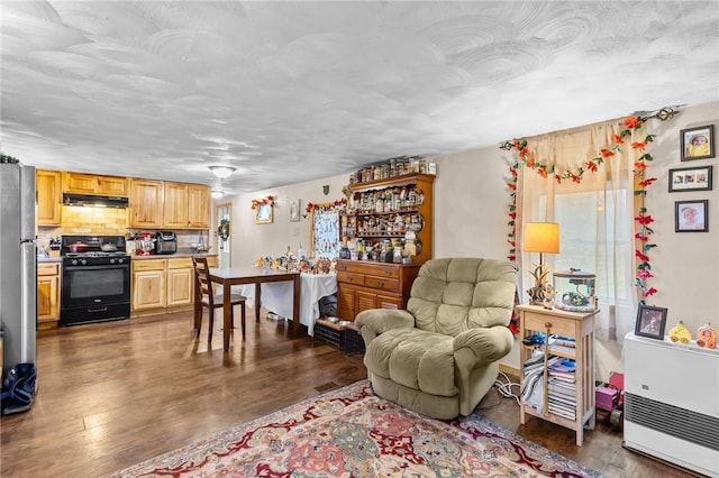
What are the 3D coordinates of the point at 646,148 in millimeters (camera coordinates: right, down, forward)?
(2081, -656, 2631)

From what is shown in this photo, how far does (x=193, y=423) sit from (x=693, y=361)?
122 inches

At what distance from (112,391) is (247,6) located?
3.08 meters

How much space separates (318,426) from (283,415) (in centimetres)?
30

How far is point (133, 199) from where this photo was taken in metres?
5.79

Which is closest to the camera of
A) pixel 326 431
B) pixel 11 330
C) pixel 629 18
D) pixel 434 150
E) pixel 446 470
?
pixel 629 18

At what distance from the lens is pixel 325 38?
1718 millimetres

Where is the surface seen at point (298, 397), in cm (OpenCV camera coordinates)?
(-48, 126, 287)

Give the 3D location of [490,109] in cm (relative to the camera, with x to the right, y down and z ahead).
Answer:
(94, -93, 261)

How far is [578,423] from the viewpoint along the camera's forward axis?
90.3 inches

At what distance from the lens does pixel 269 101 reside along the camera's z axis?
2.51 meters

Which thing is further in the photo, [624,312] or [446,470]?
[624,312]

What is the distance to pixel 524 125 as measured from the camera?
2.93m

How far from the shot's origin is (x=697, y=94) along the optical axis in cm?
229

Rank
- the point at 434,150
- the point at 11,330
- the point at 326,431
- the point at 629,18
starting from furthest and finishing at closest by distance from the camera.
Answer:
the point at 434,150, the point at 11,330, the point at 326,431, the point at 629,18

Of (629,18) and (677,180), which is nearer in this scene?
(629,18)

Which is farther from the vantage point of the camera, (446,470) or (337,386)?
(337,386)

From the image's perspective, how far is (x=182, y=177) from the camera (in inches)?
227

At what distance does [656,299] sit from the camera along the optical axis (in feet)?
8.52

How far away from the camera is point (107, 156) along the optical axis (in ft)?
13.8

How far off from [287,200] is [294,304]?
2.47 meters

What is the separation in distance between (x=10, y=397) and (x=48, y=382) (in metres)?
0.56

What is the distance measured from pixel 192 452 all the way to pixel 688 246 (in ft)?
11.3
